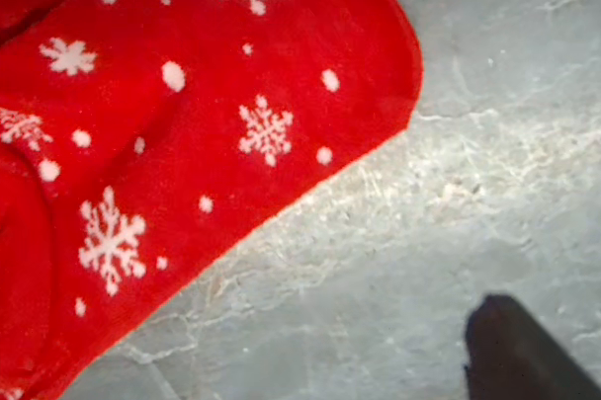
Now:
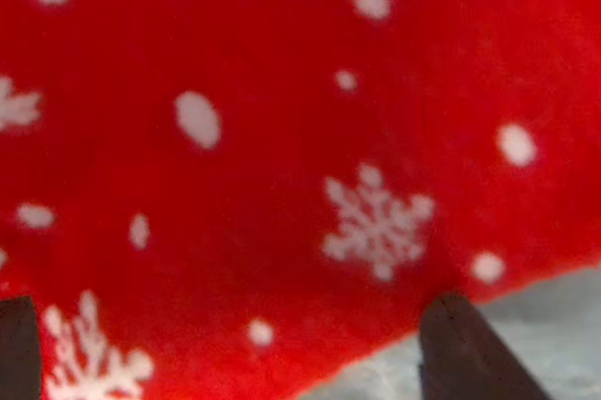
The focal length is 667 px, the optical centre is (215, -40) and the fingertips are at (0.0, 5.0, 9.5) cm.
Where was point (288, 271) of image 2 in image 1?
[220, 162]
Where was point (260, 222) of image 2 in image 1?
[205, 133]
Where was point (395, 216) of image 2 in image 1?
[275, 124]
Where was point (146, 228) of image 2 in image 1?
[143, 143]
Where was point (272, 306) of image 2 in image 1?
[211, 186]
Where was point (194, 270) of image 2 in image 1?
[169, 164]
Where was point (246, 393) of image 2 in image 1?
[196, 246]
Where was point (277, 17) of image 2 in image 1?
[213, 16]
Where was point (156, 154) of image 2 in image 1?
[151, 95]
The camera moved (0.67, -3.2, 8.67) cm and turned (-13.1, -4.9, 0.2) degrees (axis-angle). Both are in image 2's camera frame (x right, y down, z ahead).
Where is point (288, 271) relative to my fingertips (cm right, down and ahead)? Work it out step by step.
Same point in image 1: (220, 162)
Lens distortion: small
Without the rotation = (220, 162) rotated by (13.1, 4.9, -0.2) degrees = (277, 4)
Parallax in y = 4 - 271 = -267 px
Pixels from centre = 4 - (-40) = 44 px
Depth = (focal length * move down - pixels from centre * move ahead) / parallax = (667 * (-3.2) - 44 * 8.67) / (-267) = (-2134.4 - 381.48) / (-267) = -2515.88 / (-267) = 9.4 cm
Right of the camera ≈ 1.0 cm
Down from the camera ≈ 4.1 cm
Offset = (right, down, depth) - fingertips = (1.0, 4.1, 9.4) - (0.0, 5.0, 9.5) = (1.0, -0.9, -0.1) cm
Between the fingers? yes
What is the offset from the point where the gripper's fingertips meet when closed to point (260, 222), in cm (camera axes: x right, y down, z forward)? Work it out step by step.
Same point in image 1: (205, 133)
Lens distortion: small
Without the rotation = (205, 133) rotated by (13.1, 4.9, -0.2) degrees = (262, -23)
Parallax in y = -23 - 222 = -245 px
Pixels from centre = -23 - (-40) = 17 px
Depth = (focal length * move down - pixels from centre * move ahead) / parallax = (667 * (-3.2) - 17 * 8.67) / (-245) = (-2134.4 - 147.39) / (-245) = -2281.79 / (-245) = 9.3 cm
Right of the camera ≈ 0.6 cm
Down from the camera ≈ 3.4 cm
Offset = (right, down, depth) - fingertips = (0.6, 3.4, 9.3) - (0.0, 5.0, 9.5) = (0.6, -1.6, -0.2) cm
Between the fingers? maybe
